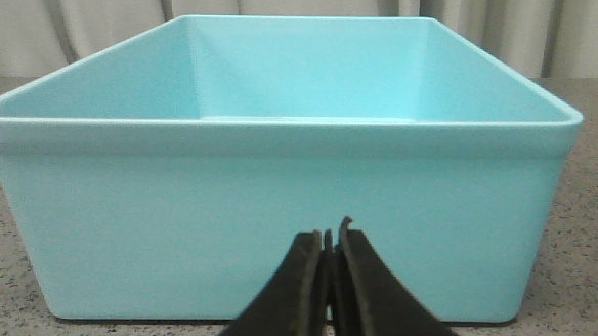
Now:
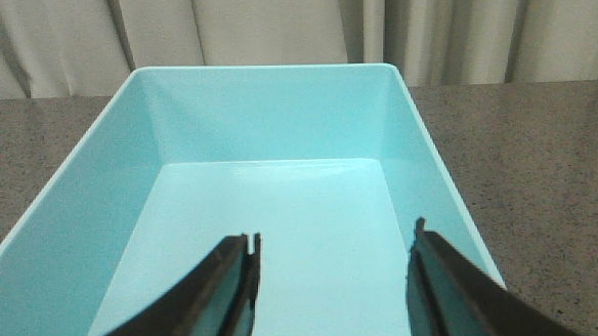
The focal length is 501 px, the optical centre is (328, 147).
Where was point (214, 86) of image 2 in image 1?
[256, 36]
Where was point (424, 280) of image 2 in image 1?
on the gripper
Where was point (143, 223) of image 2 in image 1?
hidden
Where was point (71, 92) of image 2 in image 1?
hidden
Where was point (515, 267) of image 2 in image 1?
[566, 197]
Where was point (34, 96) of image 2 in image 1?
hidden
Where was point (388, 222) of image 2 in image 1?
hidden
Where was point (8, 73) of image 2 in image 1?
[57, 50]
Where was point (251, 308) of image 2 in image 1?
on the gripper
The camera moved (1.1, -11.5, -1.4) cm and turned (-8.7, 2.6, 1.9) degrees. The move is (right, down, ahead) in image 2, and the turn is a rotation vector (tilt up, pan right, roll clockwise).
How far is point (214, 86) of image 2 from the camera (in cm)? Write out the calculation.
Match in image 1: (256, 36)
Lens distortion: small
With the camera's turn undone = (256, 36) rotated by (8.7, -2.6, -1.9) degrees = (223, -45)
Disparity in y = -45 - 86 = -131 px
Pixels from centre = -45 - 147 = -192 px
Depth = (focal length · move down - pixels from centre · move ahead) / disparity = (501 · (-11.5) - (-192) · (-1.4)) / (-131) = (-5761.5 - 268.8) / (-131) = -6030.3 / (-131) = 46.0 cm
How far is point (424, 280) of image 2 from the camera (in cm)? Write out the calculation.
Match in image 1: it moves with the camera, so can't triangulate
Depth by eye ≈ 10.6 cm
